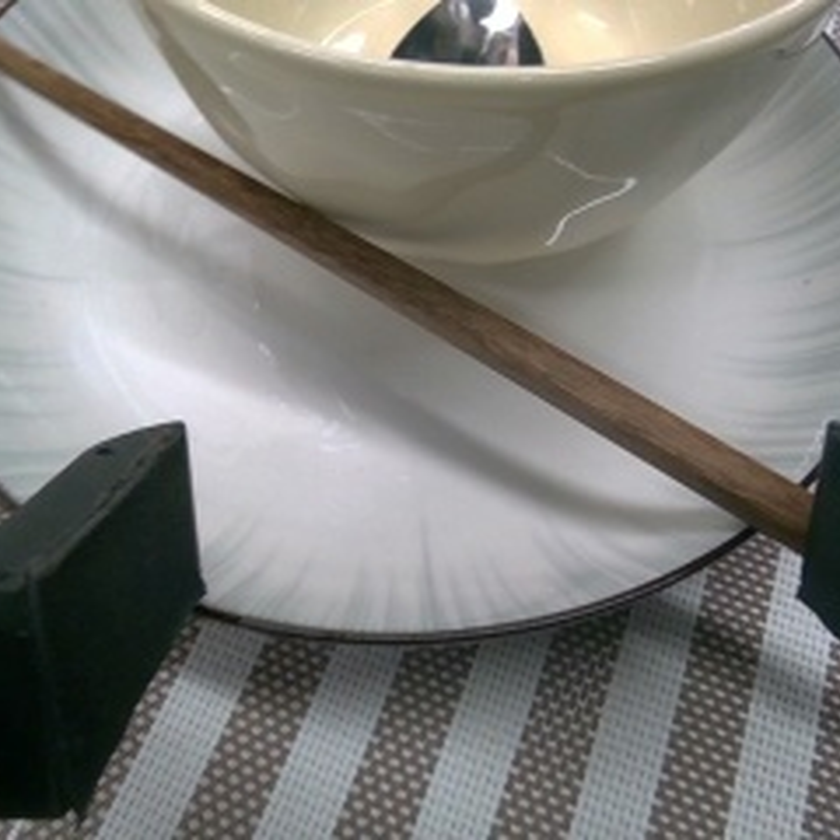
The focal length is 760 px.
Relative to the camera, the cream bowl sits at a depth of 8.9 cm.
